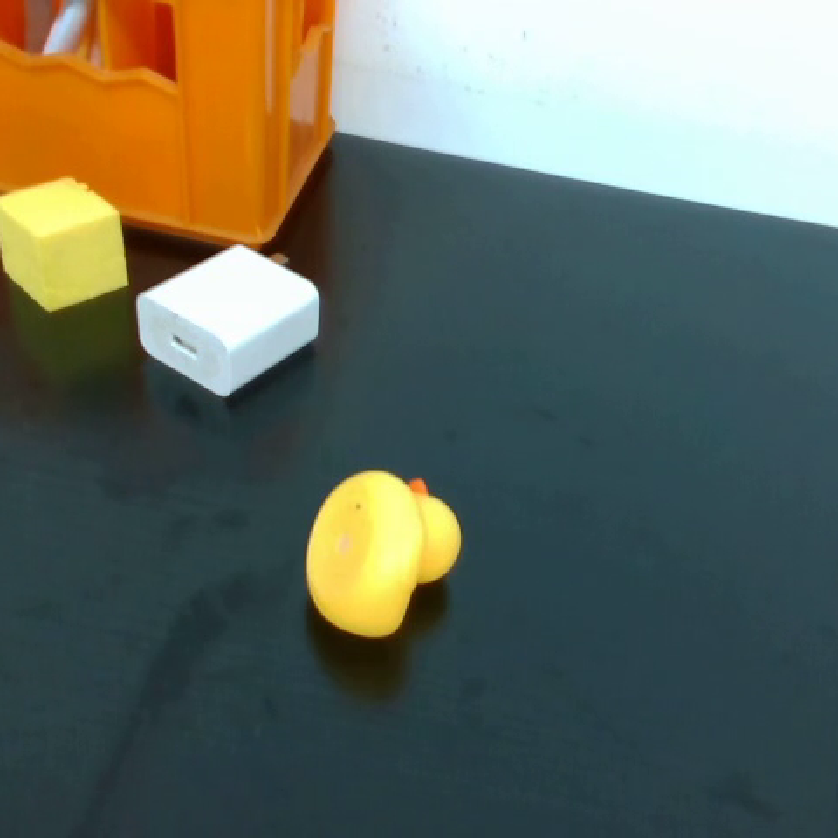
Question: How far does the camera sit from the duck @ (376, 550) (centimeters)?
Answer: 33

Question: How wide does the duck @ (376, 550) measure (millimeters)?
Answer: 54

